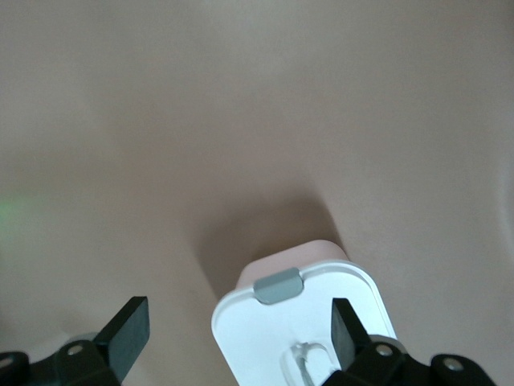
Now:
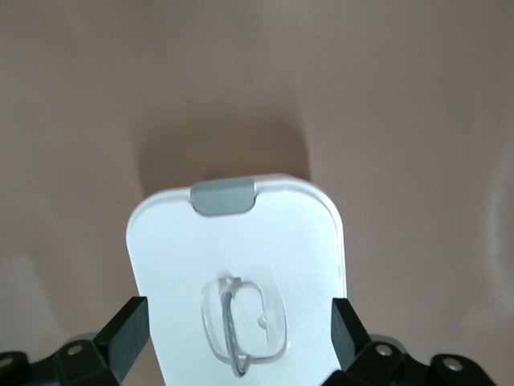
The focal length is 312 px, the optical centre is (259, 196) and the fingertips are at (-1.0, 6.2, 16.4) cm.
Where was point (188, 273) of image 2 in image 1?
[266, 349]
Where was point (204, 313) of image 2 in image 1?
[286, 377]
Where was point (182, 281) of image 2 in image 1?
[263, 356]
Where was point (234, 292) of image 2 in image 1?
[306, 355]
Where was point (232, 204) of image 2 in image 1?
[287, 292]
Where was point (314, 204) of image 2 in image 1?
[349, 277]
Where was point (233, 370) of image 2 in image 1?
out of view
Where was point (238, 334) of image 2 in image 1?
out of view
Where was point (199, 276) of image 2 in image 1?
[275, 349]
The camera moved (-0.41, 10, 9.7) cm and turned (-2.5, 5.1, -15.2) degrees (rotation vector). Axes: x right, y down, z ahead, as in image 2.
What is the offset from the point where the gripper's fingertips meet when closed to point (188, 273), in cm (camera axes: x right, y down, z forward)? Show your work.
Same point in image 1: (266, 349)
Lens distortion: small
Corrected for the turn = (266, 349) rotated by (2.5, -5.1, 15.2) degrees = (201, 327)
Disparity in y = 327 - 273 = 54 px
Pixels from centre = 327 - 196 = 131 px
Depth = (focal length * move down - pixels from centre * move ahead) / disparity = (312 * 10 - 131 * 9.7) / 54 = (3120 - 1270.7) / 54 = 1849.3 / 54 = 34.2 cm
Right of the camera = (x - centre x) * depth / focal length = (188 - 259) * 34.2 / 312 = -7.8 cm
Down from the camera = (y - centre y) * depth / focal length = (273 - 196) * 34.2 / 312 = 8.4 cm
From the fingertips = (right, down, depth) - fingertips = (-7.8, 8.4, 34.2) - (-1.0, 6.2, 16.4) = (-6.8, 2.2, 17.8) cm
If I closed now, would that point be between the fingertips? no
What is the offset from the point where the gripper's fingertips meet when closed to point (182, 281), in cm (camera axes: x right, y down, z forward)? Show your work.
Same point in image 1: (263, 356)
Lens distortion: small
Corrected for the turn = (263, 356) rotated by (2.5, -5.1, 15.2) degrees = (196, 333)
Disparity in y = 333 - 281 = 52 px
Pixels from centre = 333 - 196 = 137 px
Depth = (focal length * move down - pixels from centre * move ahead) / disparity = (312 * 10 - 137 * 9.7) / 52 = (3120 - 1328.9) / 52 = 1791.1 / 52 = 34.4 cm
Right of the camera = (x - centre x) * depth / focal length = (182 - 259) * 34.4 / 312 = -8.5 cm
Down from the camera = (y - centre y) * depth / focal length = (281 - 196) * 34.4 / 312 = 9.4 cm
From the fingertips = (right, down, depth) - fingertips = (-8.5, 9.4, 34.4) - (-1.0, 6.2, 16.4) = (-7.5, 3.2, 18.0) cm
If I closed now, would that point be between the fingertips? no
